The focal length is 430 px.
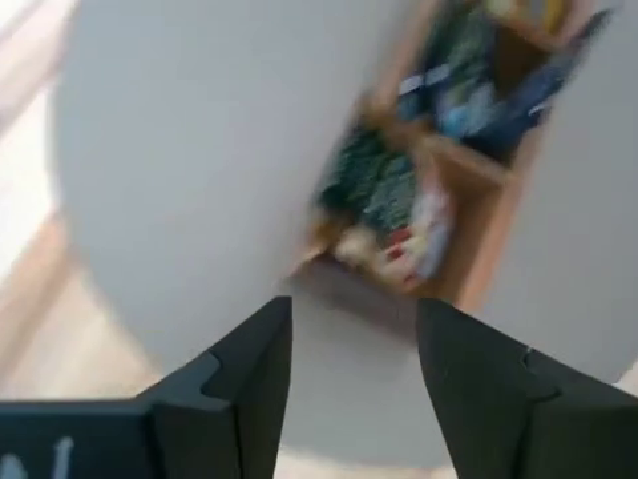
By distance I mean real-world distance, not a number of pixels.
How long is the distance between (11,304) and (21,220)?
0.040m

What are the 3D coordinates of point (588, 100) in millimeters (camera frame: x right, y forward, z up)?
(167, 265, 86)

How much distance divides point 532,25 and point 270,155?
15.1 centimetres

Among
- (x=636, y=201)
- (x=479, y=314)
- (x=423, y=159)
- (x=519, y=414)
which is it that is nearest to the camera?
(x=519, y=414)

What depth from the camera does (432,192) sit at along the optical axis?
192 mm

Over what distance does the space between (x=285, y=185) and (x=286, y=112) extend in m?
0.042

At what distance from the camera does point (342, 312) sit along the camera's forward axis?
0.719 ft

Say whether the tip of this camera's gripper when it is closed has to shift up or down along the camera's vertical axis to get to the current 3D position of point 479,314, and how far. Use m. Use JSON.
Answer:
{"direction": "down", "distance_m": 0.020}

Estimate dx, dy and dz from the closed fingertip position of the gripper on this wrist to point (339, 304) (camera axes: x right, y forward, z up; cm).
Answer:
(0.1, 10.9, -1.3)

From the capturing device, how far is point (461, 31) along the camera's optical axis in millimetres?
190

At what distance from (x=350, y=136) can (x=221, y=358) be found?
12.1 centimetres

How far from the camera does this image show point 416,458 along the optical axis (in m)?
0.211

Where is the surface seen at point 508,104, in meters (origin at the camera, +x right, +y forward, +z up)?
(0.091, 0.208, 0.065)

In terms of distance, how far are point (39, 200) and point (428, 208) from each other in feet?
0.613

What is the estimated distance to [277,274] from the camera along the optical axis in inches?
8.59

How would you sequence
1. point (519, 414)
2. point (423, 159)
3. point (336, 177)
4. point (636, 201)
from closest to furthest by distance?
point (519, 414)
point (336, 177)
point (423, 159)
point (636, 201)

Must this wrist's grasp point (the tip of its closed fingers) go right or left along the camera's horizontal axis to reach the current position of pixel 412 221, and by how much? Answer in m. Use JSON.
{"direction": "right", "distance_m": 0.030}

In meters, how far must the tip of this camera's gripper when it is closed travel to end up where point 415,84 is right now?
0.108

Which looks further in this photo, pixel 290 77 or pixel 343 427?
pixel 290 77

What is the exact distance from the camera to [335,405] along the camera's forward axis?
21.0 centimetres

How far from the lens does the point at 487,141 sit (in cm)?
20.7

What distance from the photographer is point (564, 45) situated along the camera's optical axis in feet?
0.679

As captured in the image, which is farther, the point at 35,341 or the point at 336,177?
the point at 35,341

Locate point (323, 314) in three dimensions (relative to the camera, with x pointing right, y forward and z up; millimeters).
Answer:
(2, 218, -38)

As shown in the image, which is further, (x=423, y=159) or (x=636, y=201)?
(x=636, y=201)

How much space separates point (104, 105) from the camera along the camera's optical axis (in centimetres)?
22.2

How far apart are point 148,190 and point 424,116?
0.138m
